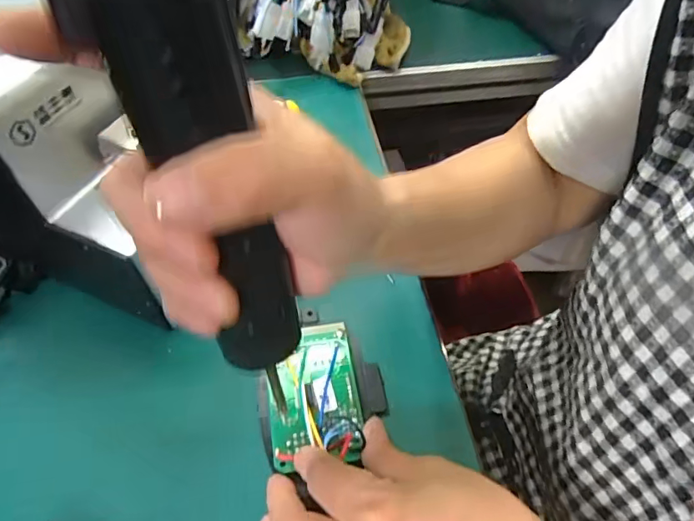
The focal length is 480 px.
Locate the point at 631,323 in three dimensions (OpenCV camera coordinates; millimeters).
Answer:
(133, 29, 223)

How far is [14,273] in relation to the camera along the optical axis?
12.10 inches

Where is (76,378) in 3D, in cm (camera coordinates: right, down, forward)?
(-16.0, 7.0, 28.2)

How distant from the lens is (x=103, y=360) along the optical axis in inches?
11.38

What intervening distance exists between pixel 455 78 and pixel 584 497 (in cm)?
39.2

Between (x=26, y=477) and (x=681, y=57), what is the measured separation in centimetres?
37.3

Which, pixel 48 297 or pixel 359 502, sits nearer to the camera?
pixel 359 502

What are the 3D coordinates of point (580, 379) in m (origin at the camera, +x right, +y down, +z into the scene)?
(0.131, 0.066, 0.266)

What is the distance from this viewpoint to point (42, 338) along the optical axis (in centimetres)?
29.6

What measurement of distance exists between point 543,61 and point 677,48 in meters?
0.315

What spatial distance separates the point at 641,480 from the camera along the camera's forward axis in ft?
0.752

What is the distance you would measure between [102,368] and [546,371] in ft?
0.940

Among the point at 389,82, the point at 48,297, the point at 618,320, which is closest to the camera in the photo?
the point at 618,320

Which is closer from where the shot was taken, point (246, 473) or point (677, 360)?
point (677, 360)

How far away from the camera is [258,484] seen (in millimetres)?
247

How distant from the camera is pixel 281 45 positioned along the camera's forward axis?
18.47 inches

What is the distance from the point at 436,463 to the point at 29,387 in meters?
0.235

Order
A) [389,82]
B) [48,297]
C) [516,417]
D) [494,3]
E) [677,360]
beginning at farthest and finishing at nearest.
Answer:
[494,3] → [389,82] → [516,417] → [48,297] → [677,360]

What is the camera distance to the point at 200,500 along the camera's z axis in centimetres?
24.1

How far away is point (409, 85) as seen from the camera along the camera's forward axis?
489 mm

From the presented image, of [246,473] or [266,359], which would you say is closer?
[266,359]

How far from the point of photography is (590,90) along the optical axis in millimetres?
243

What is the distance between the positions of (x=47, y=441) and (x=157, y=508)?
0.248 feet
